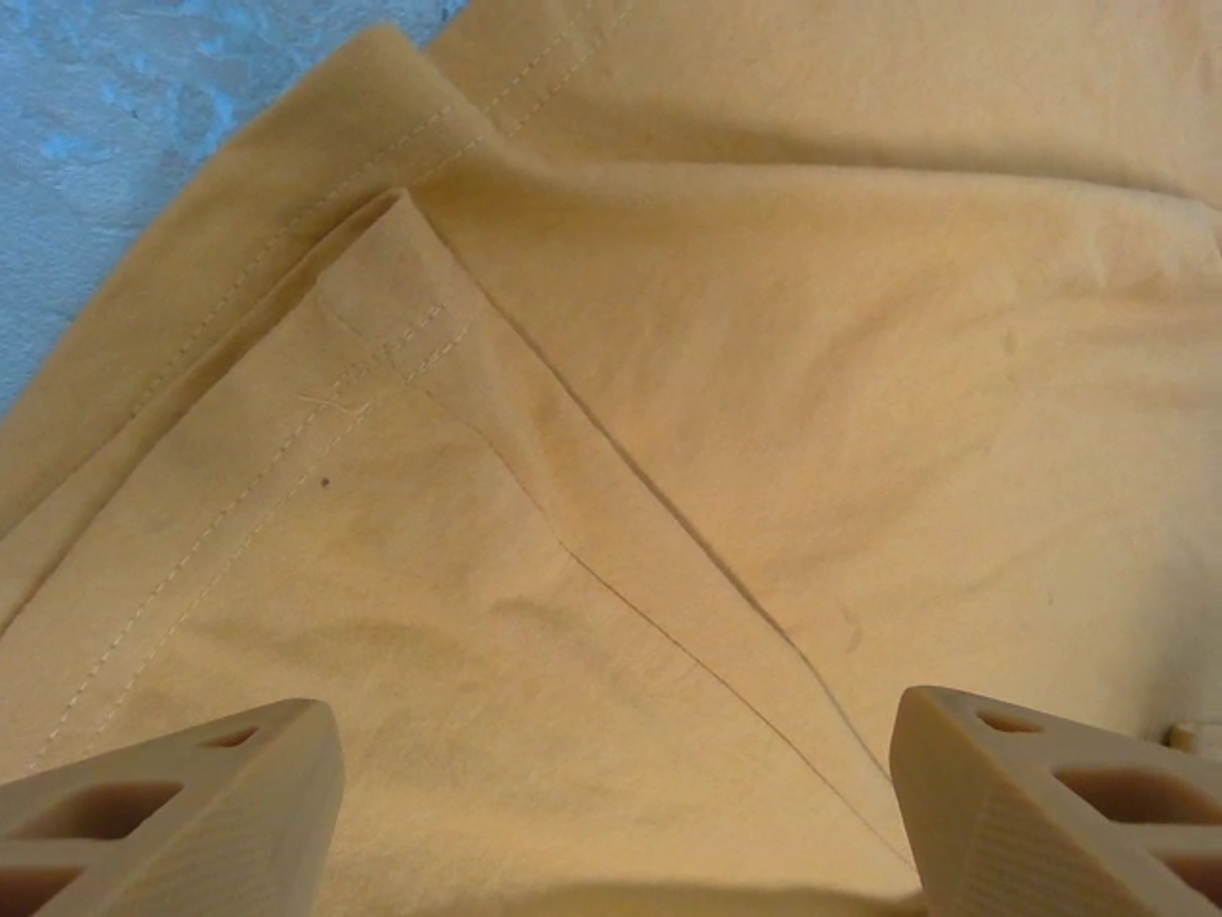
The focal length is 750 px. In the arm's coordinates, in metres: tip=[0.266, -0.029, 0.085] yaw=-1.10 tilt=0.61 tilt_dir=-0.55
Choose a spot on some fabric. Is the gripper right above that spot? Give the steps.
Fabric: at (621, 390)
Going straight down, the gripper lands at: (432, 572)
Offset right in the image: about 0.044 m
Offset up in the image: about 0.036 m
Image right, in the arm's axes = (cos(yaw), sin(yaw)) = (cos(-1.10), sin(-1.10)) = (0.454, -0.891)
Image up, in the arm's axes = (-sin(yaw), cos(yaw)) = (0.891, 0.454)
Move = offset right * image right + offset up * image up = 0.044 * (0.454, -0.891) + 0.036 * (0.891, 0.454) = (0.052, -0.023) m
Target = tip + move = (0.266, -0.029) + (0.052, -0.023) = (0.318, -0.052) m
Length of the move = sqrt(0.052^2 + (-0.023)^2) = 0.057 m
Lined up (within 0.02 m)? 0.057 >= 0.02, so no
